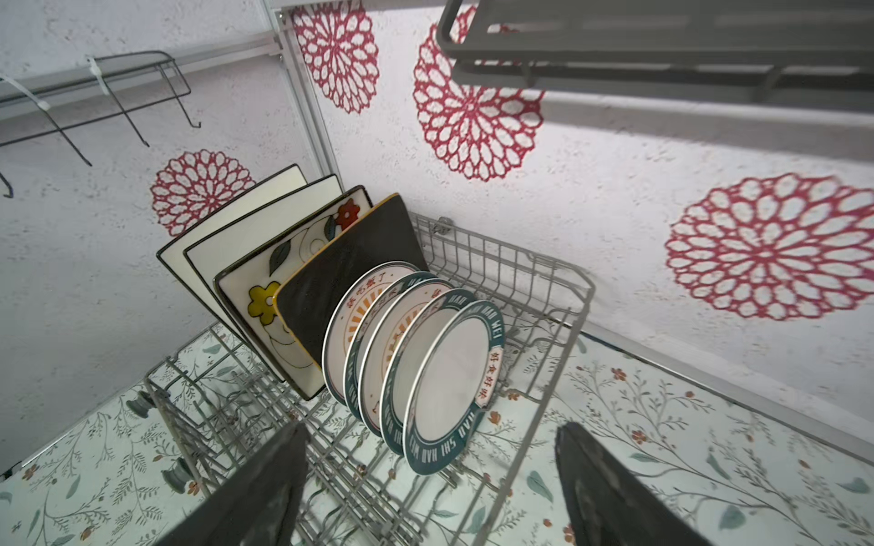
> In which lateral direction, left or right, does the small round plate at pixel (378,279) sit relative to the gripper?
left
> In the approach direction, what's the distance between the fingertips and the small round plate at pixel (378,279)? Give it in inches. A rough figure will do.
10
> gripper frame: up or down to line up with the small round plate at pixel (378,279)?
down
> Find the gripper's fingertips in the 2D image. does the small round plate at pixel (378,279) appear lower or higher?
higher
